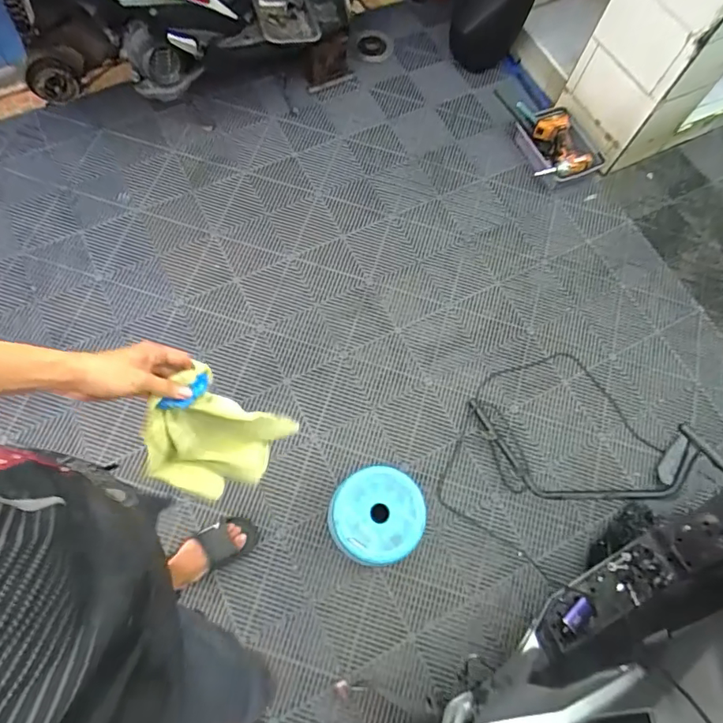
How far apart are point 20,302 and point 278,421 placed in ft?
4.179

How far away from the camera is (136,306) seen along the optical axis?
61.59 inches

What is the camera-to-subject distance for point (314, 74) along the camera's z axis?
1883 millimetres

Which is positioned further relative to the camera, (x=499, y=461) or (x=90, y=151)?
(x=90, y=151)

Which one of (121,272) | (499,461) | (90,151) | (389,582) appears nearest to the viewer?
(389,582)

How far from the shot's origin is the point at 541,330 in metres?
1.590

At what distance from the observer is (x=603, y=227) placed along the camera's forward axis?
174.3 cm

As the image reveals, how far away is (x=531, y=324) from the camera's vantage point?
5.227ft

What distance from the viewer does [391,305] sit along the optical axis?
5.268 ft

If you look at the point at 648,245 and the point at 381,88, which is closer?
the point at 648,245

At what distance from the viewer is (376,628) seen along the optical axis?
127.8 centimetres

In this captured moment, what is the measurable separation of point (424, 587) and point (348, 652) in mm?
259

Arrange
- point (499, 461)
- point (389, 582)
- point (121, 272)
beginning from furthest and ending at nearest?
1. point (121, 272)
2. point (499, 461)
3. point (389, 582)

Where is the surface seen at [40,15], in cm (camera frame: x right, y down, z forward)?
(-96.0, -103.6, 142.4)

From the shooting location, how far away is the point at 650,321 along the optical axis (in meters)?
1.641

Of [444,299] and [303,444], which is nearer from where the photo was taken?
[303,444]

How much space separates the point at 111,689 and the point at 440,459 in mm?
1133

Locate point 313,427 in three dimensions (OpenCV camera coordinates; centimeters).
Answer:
(-14.5, 20.0, 144.7)

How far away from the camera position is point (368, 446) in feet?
4.697

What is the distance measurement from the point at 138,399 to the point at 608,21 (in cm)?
183.7

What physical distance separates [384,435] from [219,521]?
53.0cm

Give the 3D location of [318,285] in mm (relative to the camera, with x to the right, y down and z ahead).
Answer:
(-146, -259, 1616)

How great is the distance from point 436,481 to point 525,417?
13.98 inches
